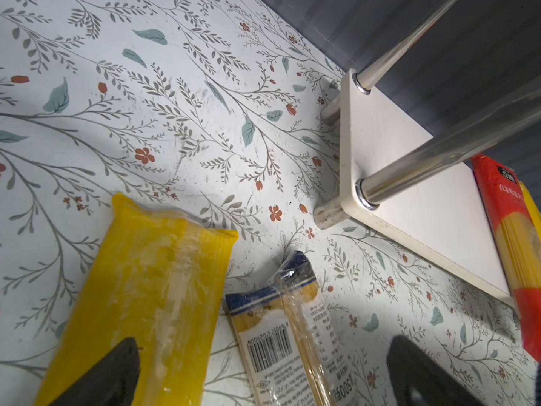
How far should you strafe to line up with the desk yellow bag seen at (151, 294)?
(A) left: 2.5 in (B) right: 2.5 in

(A) left: 2.5 in

How far in front of the end effector tip, along its axis, is the desk yellow bag seen at (151, 294)?
(A) 0.9 in (B) 2.0 in

(B) 2.0 in

